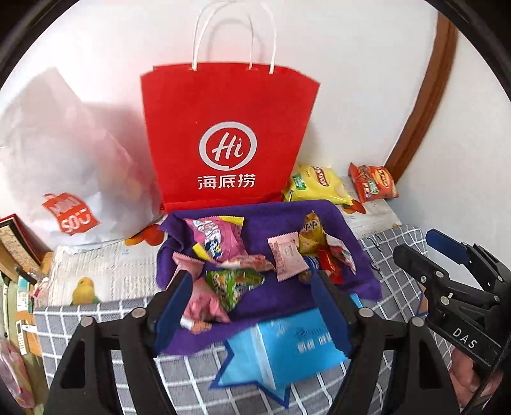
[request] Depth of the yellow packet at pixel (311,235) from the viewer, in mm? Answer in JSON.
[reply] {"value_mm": 331}
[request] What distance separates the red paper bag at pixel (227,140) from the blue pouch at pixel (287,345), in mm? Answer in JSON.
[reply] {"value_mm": 275}
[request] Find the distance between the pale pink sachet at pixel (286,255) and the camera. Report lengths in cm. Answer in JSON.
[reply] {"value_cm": 31.6}
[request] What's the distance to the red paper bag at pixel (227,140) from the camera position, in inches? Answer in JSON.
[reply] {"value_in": 10.2}
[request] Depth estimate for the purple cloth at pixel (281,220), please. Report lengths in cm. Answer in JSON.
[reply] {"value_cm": 38.1}
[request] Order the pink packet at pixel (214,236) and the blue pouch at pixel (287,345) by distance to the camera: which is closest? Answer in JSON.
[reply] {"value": "blue pouch"}
